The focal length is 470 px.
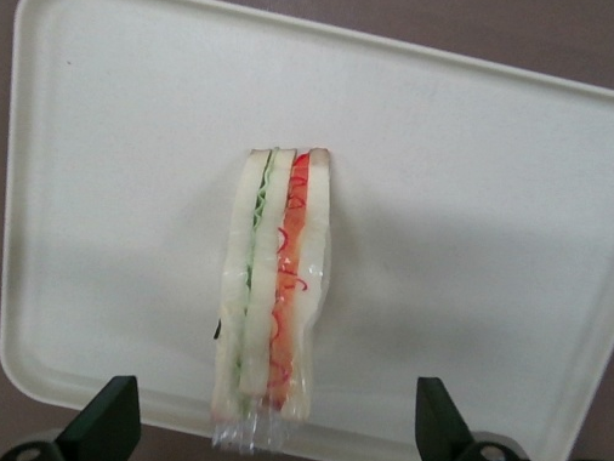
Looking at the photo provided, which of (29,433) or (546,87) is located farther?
(29,433)

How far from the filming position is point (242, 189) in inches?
10.21

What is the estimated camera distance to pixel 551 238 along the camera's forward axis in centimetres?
28.0

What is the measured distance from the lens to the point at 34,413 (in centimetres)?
32.9

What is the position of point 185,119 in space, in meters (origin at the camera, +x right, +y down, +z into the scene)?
(-0.071, -0.065, 0.276)

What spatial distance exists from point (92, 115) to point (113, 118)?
0.040ft

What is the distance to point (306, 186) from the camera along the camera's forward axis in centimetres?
25.9

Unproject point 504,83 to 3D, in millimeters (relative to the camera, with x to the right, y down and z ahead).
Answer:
(111, -83, 262)

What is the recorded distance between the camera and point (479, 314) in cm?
29.4

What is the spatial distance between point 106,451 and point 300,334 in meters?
0.102

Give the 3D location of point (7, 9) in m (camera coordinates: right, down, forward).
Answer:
(-0.169, -0.125, 0.269)

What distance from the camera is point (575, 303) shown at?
28.9 centimetres

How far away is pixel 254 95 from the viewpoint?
271mm

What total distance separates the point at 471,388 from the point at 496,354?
2.9cm

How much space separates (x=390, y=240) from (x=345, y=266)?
0.032 metres

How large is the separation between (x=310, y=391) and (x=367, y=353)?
10.3 cm

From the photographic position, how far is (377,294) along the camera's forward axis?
294 millimetres

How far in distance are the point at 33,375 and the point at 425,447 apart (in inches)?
11.33

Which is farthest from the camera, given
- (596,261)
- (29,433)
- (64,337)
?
(29,433)

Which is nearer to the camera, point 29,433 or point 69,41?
point 69,41

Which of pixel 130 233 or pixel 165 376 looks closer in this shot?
pixel 130 233

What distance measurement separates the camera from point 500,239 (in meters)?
0.282

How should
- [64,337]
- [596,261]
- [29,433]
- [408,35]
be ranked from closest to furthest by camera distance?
[408,35]
[596,261]
[64,337]
[29,433]
